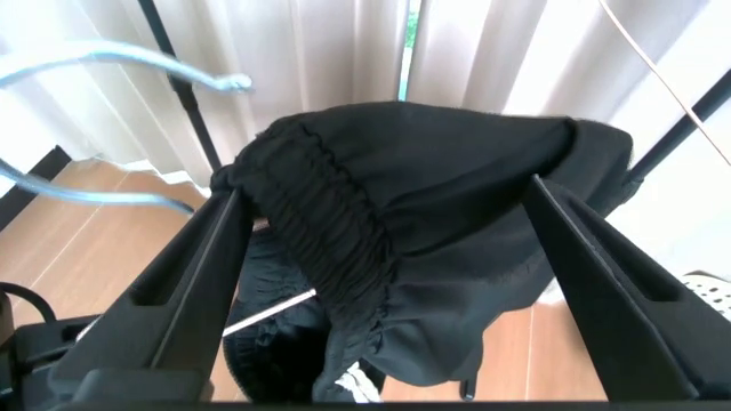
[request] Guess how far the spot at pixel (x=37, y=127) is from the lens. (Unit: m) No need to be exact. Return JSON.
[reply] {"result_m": 1.4}
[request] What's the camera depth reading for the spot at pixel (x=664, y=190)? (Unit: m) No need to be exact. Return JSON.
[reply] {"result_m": 0.7}
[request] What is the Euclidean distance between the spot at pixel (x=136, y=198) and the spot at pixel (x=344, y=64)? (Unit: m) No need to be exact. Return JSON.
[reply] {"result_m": 1.2}
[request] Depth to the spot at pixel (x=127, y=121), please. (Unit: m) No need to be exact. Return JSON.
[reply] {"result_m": 1.2}
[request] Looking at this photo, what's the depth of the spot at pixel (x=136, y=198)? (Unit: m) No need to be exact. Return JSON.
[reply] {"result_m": 1.5}
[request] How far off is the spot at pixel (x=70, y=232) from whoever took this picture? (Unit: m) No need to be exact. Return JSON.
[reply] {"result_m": 1.4}
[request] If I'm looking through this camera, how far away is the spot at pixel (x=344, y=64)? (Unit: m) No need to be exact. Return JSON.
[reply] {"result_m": 0.8}
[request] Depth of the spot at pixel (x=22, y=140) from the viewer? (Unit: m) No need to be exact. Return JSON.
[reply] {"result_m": 1.4}
